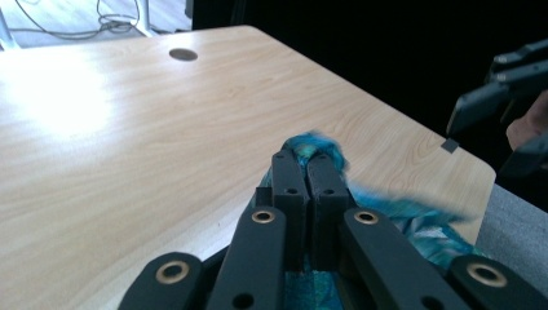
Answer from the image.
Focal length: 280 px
Operator: Tell me the distance from the viewpoint to the spot at pixel (154,141).
Robot: 320 millimetres
Operator: From the camera's point of view, which is nearer: the spot at pixel (30,190) or the spot at pixel (378,155)?
Robot: the spot at pixel (30,190)
Operator: How much distance separates the camera from the spot at pixel (281,226)?
Robot: 67 millimetres
